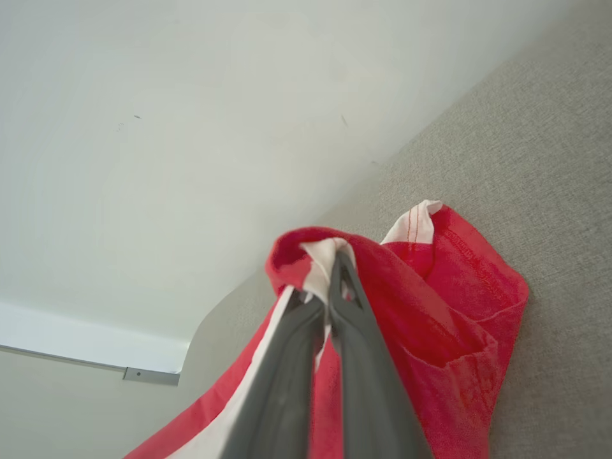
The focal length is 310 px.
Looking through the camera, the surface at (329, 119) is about 17.4 inches away.
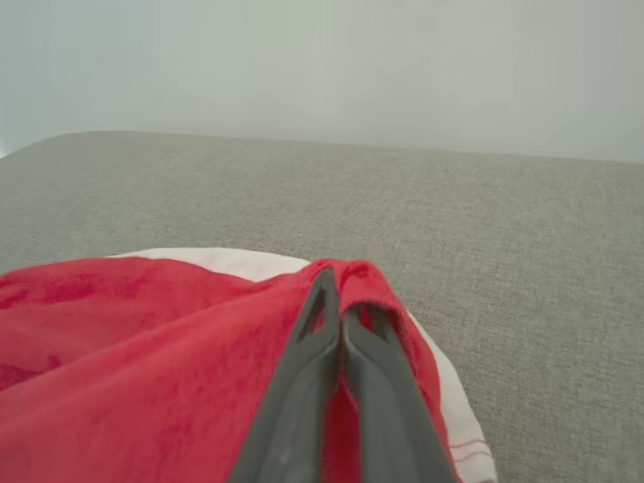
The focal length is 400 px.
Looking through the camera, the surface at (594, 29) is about 13.2 inches away.
